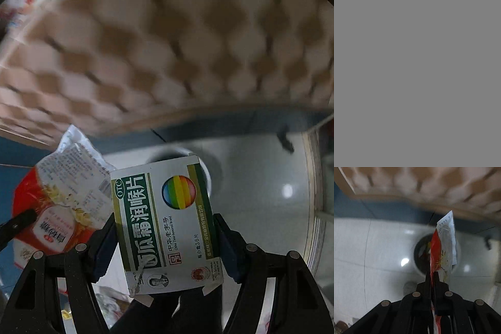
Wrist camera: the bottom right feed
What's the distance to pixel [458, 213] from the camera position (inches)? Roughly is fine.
11
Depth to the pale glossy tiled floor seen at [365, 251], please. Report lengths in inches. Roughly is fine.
28
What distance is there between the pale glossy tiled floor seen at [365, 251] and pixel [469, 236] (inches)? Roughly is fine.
34
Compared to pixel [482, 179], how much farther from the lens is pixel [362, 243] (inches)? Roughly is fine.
24
